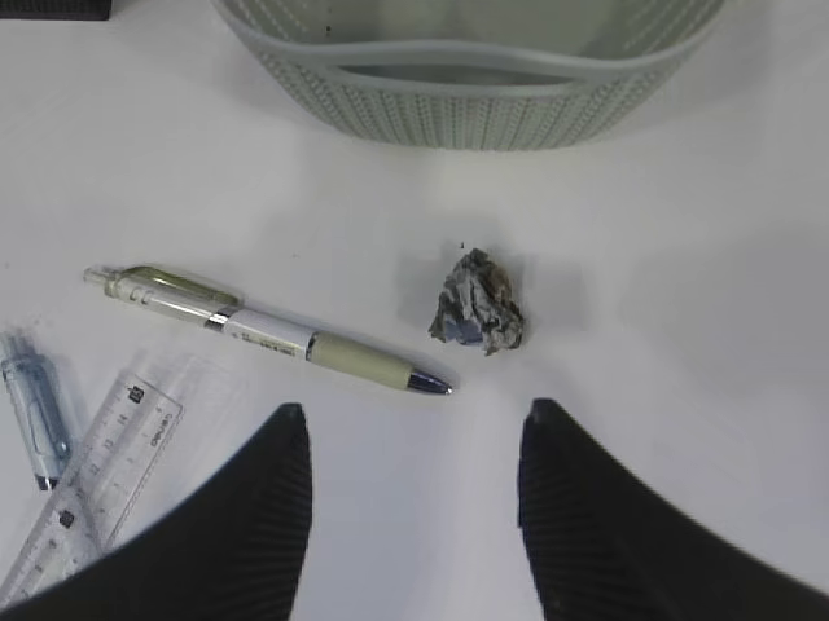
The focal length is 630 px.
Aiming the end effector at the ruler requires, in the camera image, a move down.
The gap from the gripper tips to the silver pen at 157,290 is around 15.9 cm.
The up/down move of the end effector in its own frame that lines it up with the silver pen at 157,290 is 3.0 cm down.
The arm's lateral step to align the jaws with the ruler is 11.5 cm left.
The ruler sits 23.3 cm from the camera.
